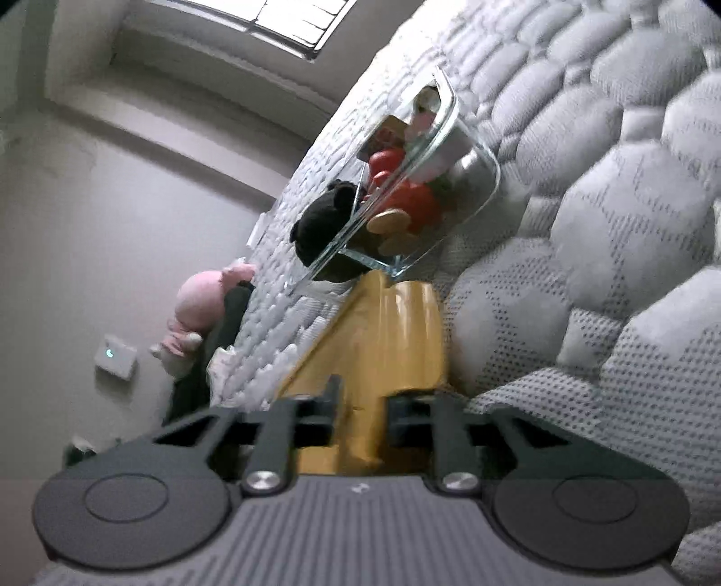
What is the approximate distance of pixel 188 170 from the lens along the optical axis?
1584 millimetres

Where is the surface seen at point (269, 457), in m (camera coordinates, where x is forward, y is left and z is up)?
(0.063, 0.019, -0.032)

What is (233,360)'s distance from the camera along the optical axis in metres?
0.733

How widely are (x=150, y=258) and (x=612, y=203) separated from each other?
61.88 inches

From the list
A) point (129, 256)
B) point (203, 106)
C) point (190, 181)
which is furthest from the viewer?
point (203, 106)

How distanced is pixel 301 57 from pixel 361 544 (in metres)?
2.345

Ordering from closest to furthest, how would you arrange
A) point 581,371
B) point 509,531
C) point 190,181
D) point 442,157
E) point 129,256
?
point 509,531
point 581,371
point 442,157
point 129,256
point 190,181

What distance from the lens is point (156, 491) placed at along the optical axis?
46mm

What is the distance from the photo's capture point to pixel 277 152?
6.446 ft

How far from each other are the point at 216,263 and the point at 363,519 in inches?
61.95

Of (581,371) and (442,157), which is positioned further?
(442,157)

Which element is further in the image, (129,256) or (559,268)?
(129,256)

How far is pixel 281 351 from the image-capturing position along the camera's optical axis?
0.421 m

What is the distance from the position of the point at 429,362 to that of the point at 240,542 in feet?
0.292

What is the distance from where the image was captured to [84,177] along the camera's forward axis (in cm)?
118.9

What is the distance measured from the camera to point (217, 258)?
4.822ft

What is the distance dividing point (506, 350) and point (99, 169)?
1.956 m

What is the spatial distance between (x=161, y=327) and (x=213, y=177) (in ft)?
3.025

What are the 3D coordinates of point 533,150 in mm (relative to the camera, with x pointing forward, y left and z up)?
(151, -94, 83)

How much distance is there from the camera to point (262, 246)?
128.9 cm

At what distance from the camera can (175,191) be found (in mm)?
1485

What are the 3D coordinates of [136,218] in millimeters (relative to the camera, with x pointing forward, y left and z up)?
(1303, 1066, 405)
